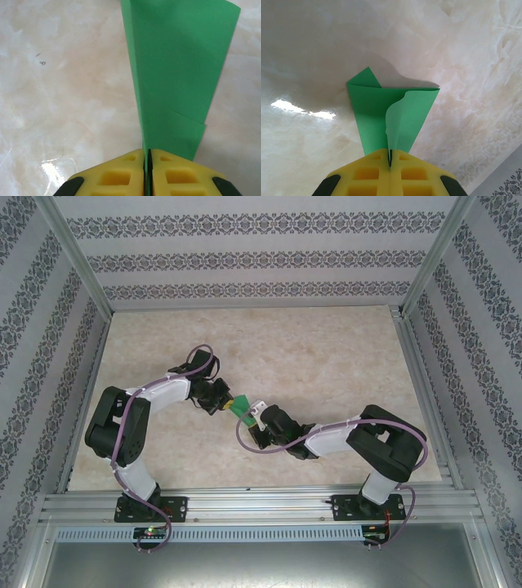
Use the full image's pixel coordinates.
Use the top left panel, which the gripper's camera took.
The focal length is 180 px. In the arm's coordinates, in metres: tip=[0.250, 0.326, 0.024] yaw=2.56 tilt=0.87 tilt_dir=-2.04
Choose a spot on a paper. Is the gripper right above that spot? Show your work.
Paper: at (180, 64)
Spot straight below the gripper: (152, 159)
Offset right in the picture ≈ 0.021 m
Offset up in the picture ≈ 0.061 m
Picture right, in the arm's axes = (cos(yaw), sin(yaw)) = (cos(2.56), sin(2.56)) = (-0.836, 0.549)
Picture up, in the arm's axes = (-sin(yaw), cos(yaw)) = (-0.549, -0.836)
Move = offset right × picture right + offset up × picture up = 0.021 × (-0.836, 0.549) + 0.061 × (-0.549, -0.836) = (-0.051, -0.039) m
Target = tip + move = (0.250, 0.326) + (-0.051, -0.039) = (0.199, 0.287) m
Length of the move = √((-0.051)² + (-0.039)²) = 0.064 m
Lined up (within 0.02 m)? 0.064 ≥ 0.02, so no
